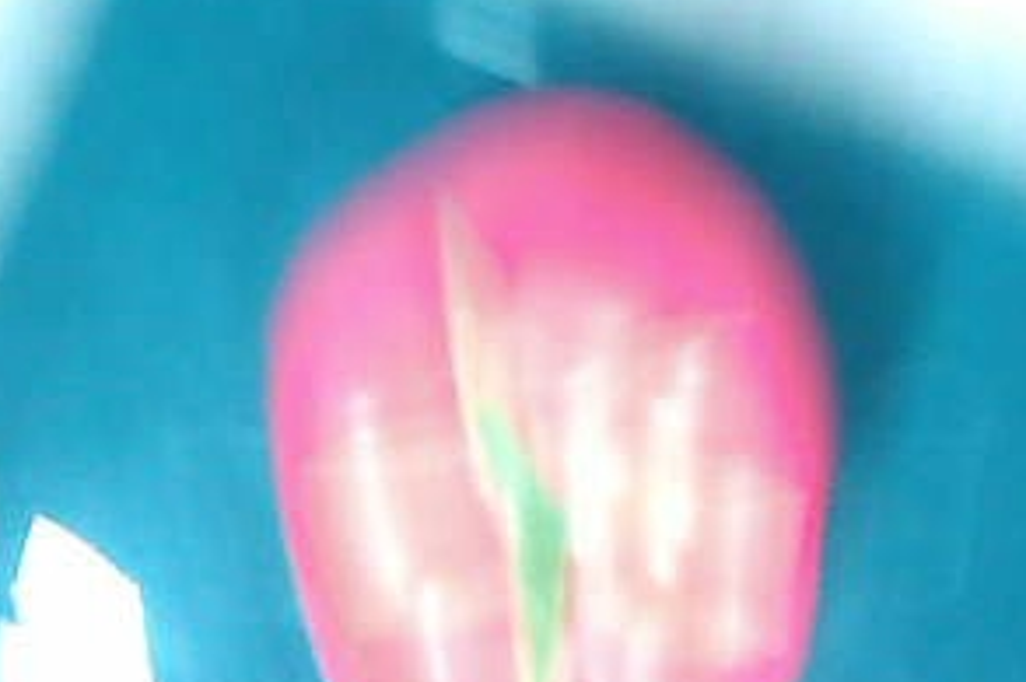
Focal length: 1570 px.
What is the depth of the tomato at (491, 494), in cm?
20.7
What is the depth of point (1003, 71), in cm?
25.4
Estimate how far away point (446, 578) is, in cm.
19.5
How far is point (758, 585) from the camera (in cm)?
19.5
